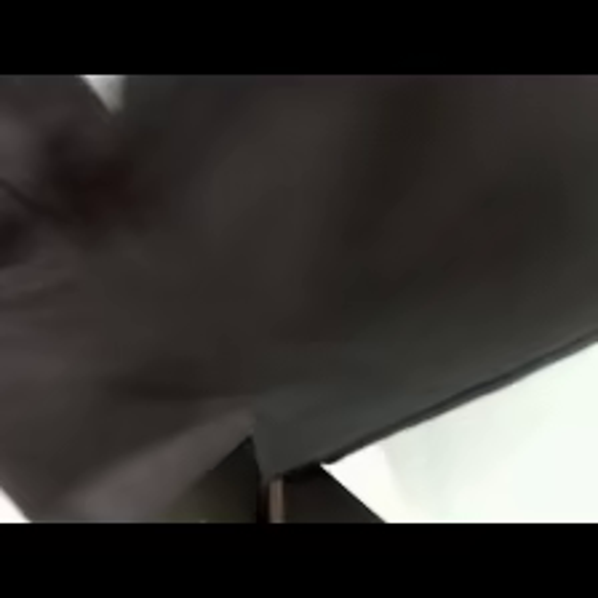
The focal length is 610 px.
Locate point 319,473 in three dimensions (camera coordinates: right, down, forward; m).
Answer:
(0.015, 0.037, 0.159)

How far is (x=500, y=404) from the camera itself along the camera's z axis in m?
0.286

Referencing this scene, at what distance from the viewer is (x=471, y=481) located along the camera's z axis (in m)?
0.303

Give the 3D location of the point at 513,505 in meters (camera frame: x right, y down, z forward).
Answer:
(0.120, 0.082, 0.290)

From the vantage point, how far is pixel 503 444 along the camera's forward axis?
0.947 feet

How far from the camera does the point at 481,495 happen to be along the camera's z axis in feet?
0.985

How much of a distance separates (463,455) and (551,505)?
1.75 inches

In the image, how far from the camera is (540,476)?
278mm

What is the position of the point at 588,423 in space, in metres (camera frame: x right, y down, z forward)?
(0.139, 0.038, 0.259)

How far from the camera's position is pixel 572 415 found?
263 millimetres

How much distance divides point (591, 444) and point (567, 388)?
0.025 m

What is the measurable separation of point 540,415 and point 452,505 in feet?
0.231

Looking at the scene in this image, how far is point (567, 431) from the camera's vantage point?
266mm

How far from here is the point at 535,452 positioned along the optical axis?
27.8cm

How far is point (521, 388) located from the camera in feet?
0.910
